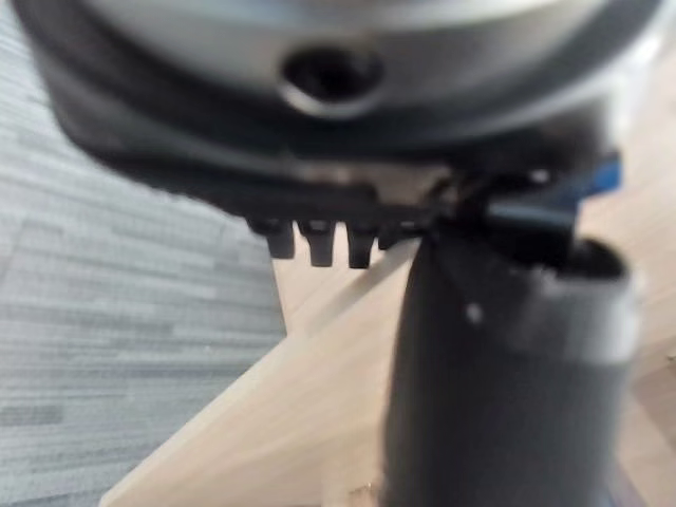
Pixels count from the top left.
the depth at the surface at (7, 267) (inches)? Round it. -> About 22 inches from the camera.
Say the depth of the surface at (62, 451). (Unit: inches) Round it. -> About 19 inches.
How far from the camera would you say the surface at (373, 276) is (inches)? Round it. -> Roughly 5 inches.
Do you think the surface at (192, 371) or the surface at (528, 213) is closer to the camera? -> Pretty sure it's the surface at (528, 213).
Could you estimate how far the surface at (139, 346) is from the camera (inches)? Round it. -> The camera is 25 inches from the surface at (139, 346).
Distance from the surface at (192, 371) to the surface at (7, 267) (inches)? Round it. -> Just about 15 inches.
